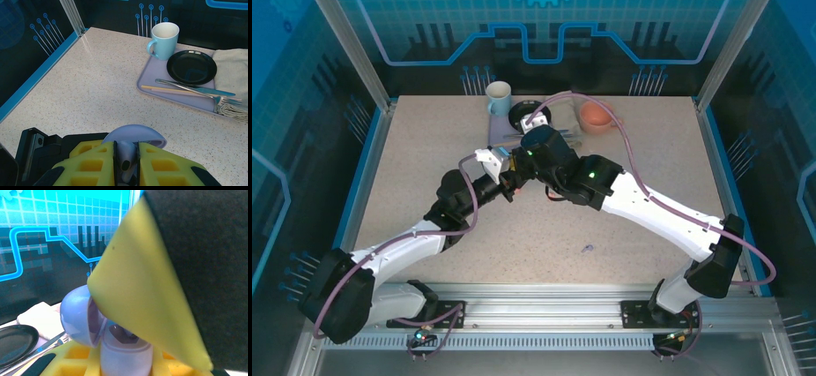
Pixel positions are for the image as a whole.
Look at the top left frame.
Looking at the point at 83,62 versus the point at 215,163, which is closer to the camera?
the point at 215,163

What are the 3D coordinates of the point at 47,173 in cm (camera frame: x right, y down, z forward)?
(-3.0, 3.1, 5.9)

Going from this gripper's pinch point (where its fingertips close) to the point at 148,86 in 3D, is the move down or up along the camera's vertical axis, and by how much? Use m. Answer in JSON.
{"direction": "up", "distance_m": 0.060}

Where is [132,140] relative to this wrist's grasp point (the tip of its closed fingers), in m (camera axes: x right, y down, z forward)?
(0.003, -0.005, 0.005)

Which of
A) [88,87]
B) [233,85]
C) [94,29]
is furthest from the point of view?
[94,29]

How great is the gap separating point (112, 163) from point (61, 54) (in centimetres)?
69.7

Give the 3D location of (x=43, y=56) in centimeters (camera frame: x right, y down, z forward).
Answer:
(-35.4, -16.4, 65.4)

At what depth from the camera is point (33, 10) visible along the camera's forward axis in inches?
22.08

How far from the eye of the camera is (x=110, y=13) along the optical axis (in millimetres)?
624

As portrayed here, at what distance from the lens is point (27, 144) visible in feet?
0.393

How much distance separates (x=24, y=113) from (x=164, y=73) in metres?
0.491

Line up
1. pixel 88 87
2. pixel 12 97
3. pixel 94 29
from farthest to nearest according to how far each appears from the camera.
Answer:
pixel 94 29, pixel 12 97, pixel 88 87

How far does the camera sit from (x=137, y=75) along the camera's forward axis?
0.525 m

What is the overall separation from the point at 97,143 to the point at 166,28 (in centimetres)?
47.8

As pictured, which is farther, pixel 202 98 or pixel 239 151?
pixel 202 98

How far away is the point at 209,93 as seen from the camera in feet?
1.397

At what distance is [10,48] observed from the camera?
531mm

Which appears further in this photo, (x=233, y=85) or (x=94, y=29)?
(x=94, y=29)

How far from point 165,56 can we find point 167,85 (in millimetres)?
106

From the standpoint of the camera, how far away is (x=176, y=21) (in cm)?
52.4

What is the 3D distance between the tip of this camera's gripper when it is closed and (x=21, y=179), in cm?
7.6

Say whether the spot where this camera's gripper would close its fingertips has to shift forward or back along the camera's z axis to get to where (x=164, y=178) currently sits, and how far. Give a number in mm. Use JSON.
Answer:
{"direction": "back", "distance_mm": 36}

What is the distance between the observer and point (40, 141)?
0.129 m

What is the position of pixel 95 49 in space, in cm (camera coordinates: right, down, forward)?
(-12.2, -18.8, 63.7)

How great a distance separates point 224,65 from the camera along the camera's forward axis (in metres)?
0.459

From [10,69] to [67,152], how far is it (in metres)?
0.599

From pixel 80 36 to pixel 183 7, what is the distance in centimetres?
48.1
